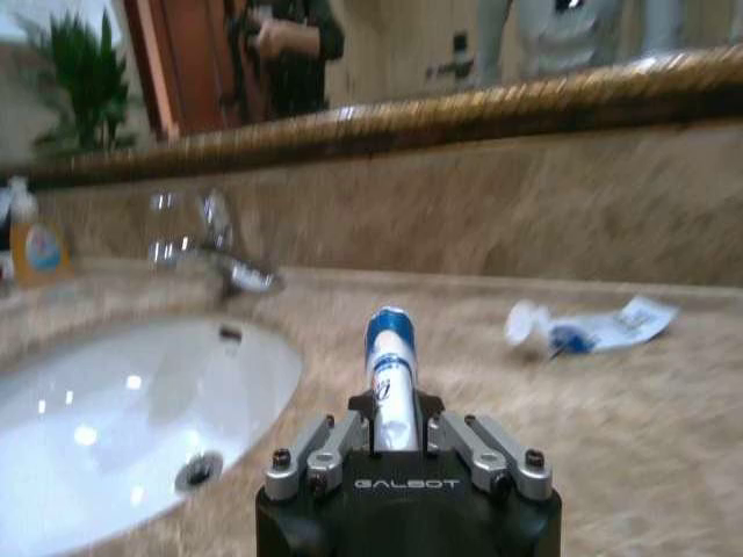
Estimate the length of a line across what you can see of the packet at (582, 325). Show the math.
Actual size: about 15.0 cm
Edge pixels: (504, 328), (669, 323)
Size in pixels = sqrt((669 - 504)^2 + (328 - 323)^2) = 165 px
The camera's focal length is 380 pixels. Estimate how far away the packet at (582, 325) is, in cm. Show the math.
Distance from the camera = focal length * actual size / size in pixels = 380 * 15.0 / 165 = 34.5 cm
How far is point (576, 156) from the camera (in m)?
0.41
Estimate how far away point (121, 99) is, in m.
1.05
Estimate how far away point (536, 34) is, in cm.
106.4
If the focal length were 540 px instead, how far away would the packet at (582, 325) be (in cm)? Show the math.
Distance from the camera = focal length * actual size / size in pixels = 540 * 15.0 / 165 = 49.1 cm
